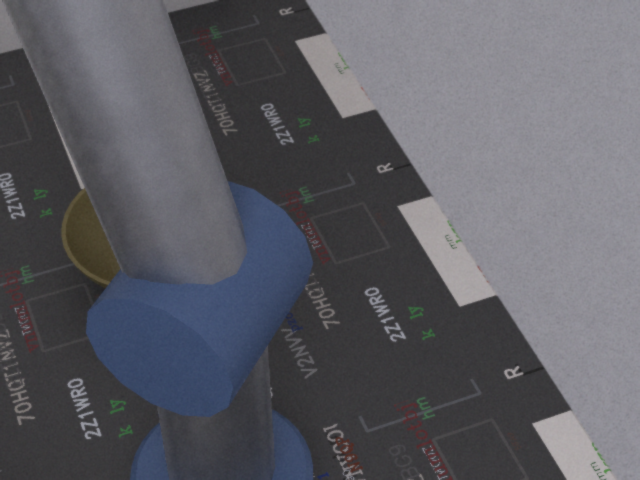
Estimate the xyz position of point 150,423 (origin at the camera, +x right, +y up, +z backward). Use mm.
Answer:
(-108, -117, -868)

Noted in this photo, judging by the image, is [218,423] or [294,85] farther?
[294,85]

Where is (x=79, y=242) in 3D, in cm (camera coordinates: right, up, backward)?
(-16.8, -0.2, -95.0)

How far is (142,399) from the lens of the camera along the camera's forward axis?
88.2cm

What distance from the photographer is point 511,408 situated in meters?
0.873

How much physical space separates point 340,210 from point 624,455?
3.675ft

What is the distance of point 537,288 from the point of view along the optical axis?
220.3 centimetres

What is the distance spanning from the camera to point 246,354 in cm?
65.8

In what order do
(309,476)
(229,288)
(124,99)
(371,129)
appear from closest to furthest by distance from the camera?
(124,99) → (229,288) → (309,476) → (371,129)

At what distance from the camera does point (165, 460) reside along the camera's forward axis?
31.76 inches

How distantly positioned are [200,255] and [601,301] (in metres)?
1.630

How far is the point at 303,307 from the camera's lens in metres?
0.934

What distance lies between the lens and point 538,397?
87.9 cm

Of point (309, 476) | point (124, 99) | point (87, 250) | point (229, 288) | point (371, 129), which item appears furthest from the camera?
point (371, 129)

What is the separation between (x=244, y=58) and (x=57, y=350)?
0.329m

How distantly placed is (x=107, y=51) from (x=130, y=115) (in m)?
0.033

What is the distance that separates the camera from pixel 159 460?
80.7cm

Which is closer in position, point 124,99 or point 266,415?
point 124,99

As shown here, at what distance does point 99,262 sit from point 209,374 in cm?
32.2

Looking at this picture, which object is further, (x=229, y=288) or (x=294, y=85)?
(x=294, y=85)

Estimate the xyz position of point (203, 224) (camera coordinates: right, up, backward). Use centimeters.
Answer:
(-5.4, 0.7, -63.1)

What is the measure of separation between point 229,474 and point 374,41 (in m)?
1.975

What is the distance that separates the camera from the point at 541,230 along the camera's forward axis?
229.3 cm
